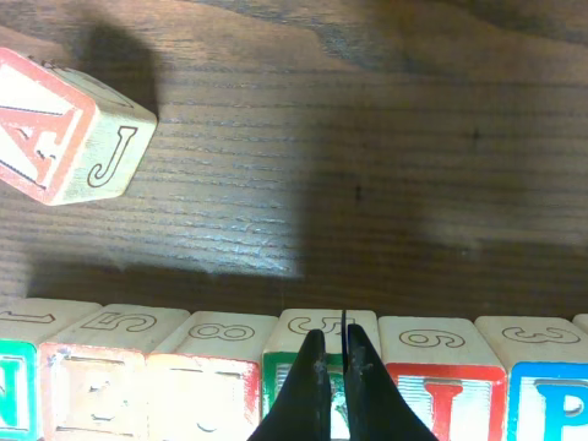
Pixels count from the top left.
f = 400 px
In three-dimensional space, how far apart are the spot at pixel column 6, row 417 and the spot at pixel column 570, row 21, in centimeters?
19.2 cm
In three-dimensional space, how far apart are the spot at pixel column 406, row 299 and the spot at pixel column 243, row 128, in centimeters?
7.4 cm
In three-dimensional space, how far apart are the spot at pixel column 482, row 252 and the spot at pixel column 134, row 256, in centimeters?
11.2 cm
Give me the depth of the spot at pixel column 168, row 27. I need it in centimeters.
12.4 cm
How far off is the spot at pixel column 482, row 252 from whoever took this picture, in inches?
4.6 in
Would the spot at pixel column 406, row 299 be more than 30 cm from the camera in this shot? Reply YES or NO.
NO
